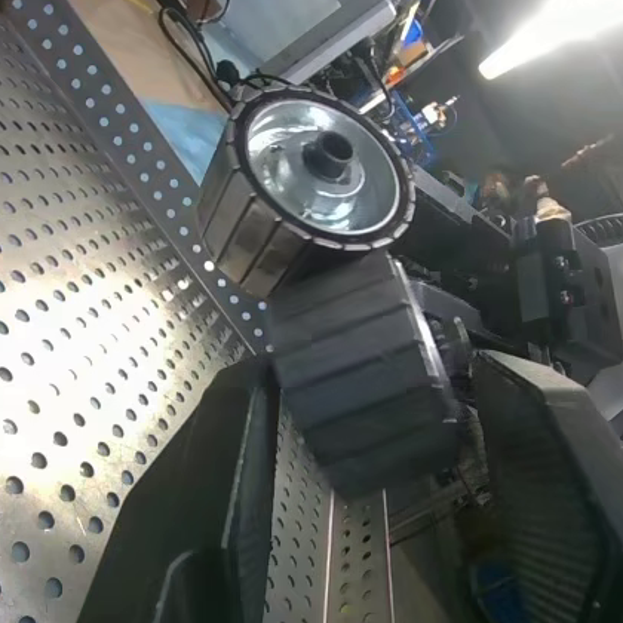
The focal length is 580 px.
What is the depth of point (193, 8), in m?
0.930
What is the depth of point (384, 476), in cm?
9.4
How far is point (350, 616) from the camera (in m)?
0.283
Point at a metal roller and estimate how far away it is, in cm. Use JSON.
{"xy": [306, 186], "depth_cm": 10.2}
